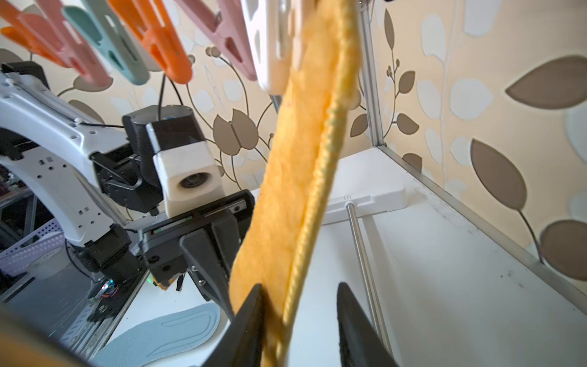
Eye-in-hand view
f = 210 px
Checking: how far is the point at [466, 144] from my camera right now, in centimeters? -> 34.6 centimeters.
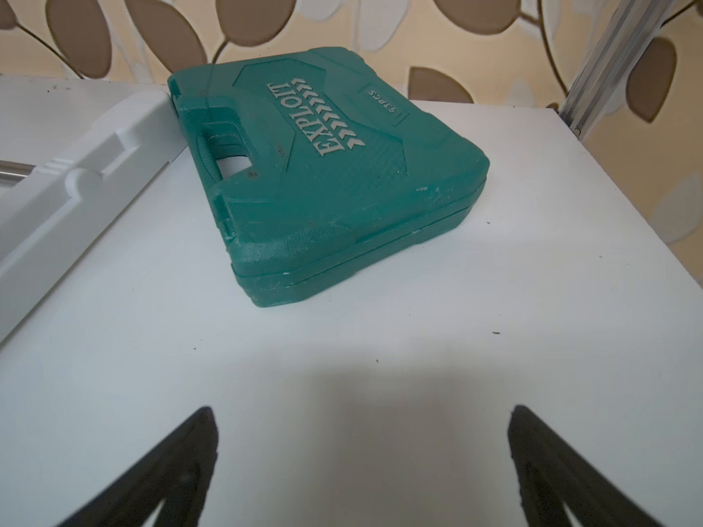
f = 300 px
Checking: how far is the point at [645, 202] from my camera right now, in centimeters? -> 31.8 centimeters.
